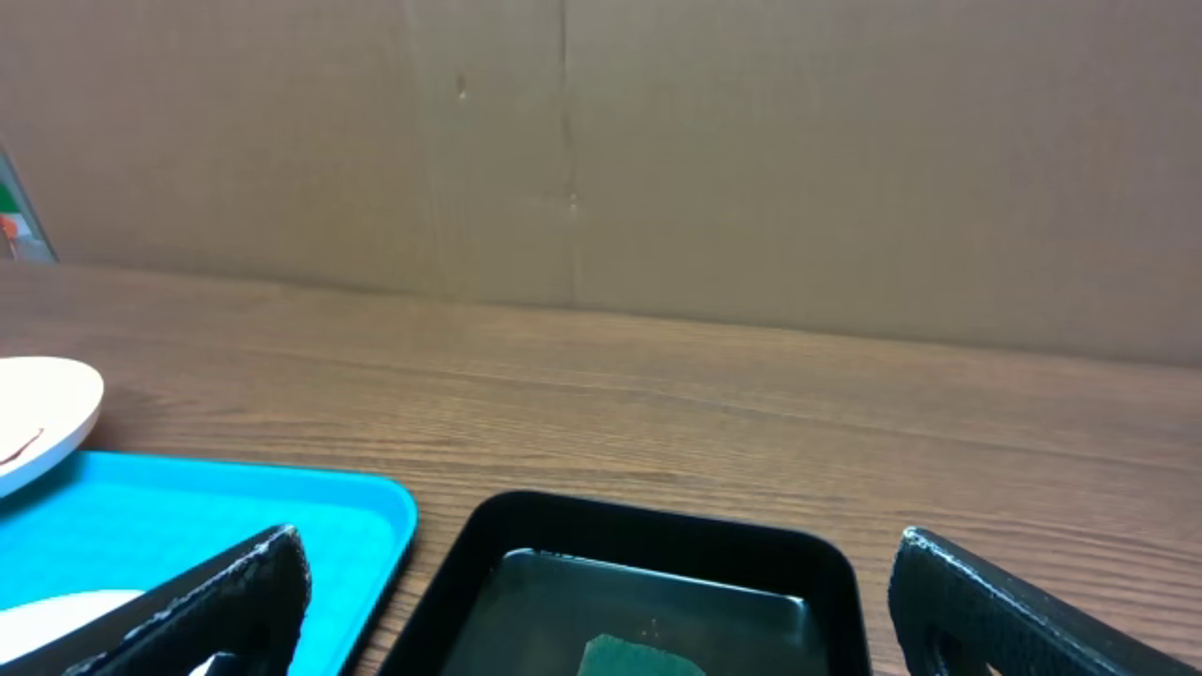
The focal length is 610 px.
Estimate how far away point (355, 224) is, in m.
0.69
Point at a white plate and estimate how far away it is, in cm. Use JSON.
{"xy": [51, 387], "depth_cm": 45.2}
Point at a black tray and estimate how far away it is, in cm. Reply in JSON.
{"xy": [570, 569], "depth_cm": 33.1}
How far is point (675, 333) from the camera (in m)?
0.61
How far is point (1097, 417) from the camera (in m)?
0.47
